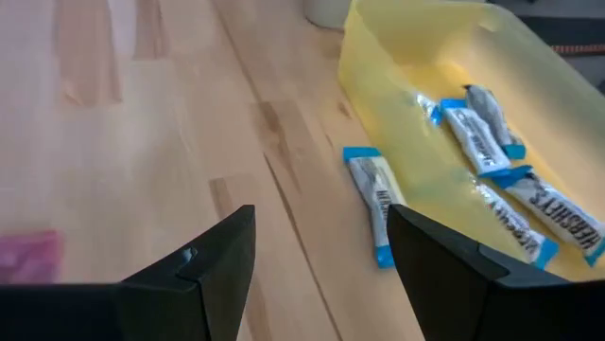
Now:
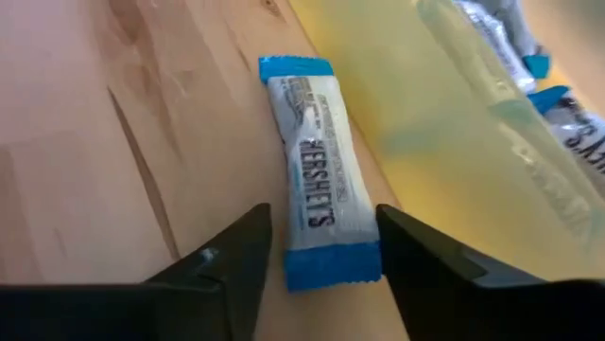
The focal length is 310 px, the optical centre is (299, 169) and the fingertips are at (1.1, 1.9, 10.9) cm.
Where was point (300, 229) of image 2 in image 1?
[382, 235]
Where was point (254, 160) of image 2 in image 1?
[341, 197]
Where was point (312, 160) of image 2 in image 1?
[384, 200]
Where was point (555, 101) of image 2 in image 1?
[523, 174]
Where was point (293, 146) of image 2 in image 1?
[372, 193]
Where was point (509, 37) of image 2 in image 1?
[493, 132]
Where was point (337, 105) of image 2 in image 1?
[389, 172]
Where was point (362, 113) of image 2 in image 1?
[398, 174]
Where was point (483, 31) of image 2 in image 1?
[475, 128]
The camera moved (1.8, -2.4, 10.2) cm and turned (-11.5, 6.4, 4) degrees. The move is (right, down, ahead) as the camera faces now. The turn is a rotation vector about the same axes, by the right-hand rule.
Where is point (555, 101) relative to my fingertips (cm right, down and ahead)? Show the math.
Match in image 1: (523, 174)
Lens distortion: small
Corrected for the turn = (523, 174) rotated by (11.5, -6.4, -4) degrees = (476, 99)
Disparity in x = 476 - 555 = -79 px
Pixels from centre = 476 - 299 = 177 px
Depth = (focal length * move right - pixels from centre * move ahead) / disparity = (310 * 1.8 - 177 * 10.2) / (-79) = (558 - 1805.4) / (-79) = -1247.4 / (-79) = 15.8 cm
Right of the camera ≈ 13.2 cm
Down from the camera ≈ -3.5 cm
Offset = (right, down, depth) - fingertips = (13.2, -3.5, 15.8) - (1.1, 1.9, 10.9) = (12.1, -5.4, 4.9) cm
If I closed now, would that point be between the fingertips? no
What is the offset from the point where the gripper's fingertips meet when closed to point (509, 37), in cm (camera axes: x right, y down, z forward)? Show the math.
Match in image 1: (493, 132)
Lens distortion: small
Corrected for the turn = (493, 132) rotated by (11.5, -6.4, -4) degrees = (451, 58)
Disparity in x = 451 - 509 = -58 px
Pixels from centre = 451 - 299 = 152 px
Depth = (focal length * move right - pixels from centre * move ahead) / disparity = (310 * 1.8 - 152 * 10.2) / (-58) = (558 - 1550.4) / (-58) = -992.4 / (-58) = 17.1 cm
Right of the camera ≈ 11.8 cm
Down from the camera ≈ -7.4 cm
Offset = (right, down, depth) - fingertips = (11.8, -7.4, 17.1) - (1.1, 1.9, 10.9) = (10.7, -9.3, 6.2) cm
If I closed now, would that point be between the fingertips? no
